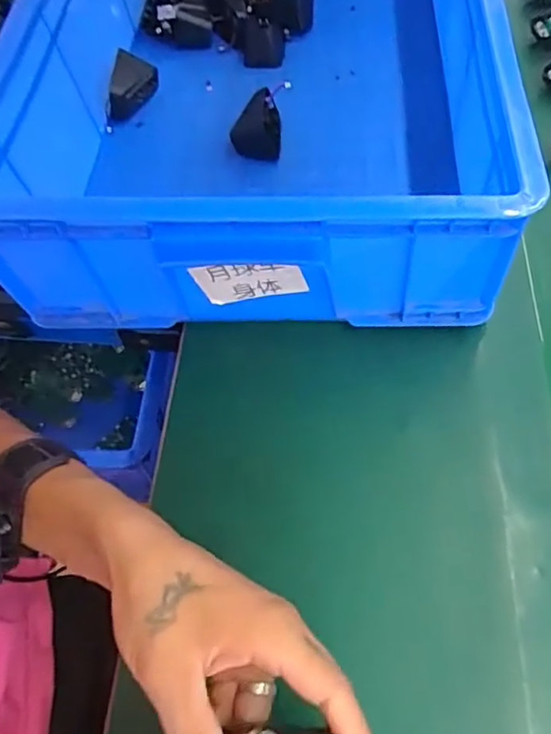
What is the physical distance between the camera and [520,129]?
36.0cm

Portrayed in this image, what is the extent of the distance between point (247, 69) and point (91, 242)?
13.93 inches

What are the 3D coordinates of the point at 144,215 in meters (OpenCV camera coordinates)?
(-0.077, -0.092, 0.363)

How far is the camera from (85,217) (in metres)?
0.380

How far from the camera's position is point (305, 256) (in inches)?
14.89

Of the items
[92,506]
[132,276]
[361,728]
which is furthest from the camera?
[132,276]

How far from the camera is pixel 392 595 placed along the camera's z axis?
40.5 centimetres

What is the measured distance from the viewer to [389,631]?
0.394 meters

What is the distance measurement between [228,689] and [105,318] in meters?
0.294

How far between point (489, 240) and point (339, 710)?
284mm

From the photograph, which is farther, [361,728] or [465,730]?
[465,730]

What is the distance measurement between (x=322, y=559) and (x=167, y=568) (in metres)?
0.177

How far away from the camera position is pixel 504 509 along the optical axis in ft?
1.288

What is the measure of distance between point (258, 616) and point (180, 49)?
2.099ft

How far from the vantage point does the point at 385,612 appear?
0.401 m

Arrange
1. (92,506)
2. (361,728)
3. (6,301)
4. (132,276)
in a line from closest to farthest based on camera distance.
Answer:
1. (361,728)
2. (92,506)
3. (132,276)
4. (6,301)

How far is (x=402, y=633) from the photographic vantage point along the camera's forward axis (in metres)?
0.390

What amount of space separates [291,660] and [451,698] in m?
0.156

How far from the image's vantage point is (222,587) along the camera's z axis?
28.8 centimetres

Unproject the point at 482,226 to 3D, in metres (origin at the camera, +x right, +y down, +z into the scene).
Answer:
(0.136, -0.092, 0.358)

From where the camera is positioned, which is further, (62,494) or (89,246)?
(89,246)

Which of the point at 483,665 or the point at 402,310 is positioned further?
the point at 402,310

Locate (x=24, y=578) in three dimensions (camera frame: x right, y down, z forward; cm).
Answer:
(-18.9, 16.2, 48.7)
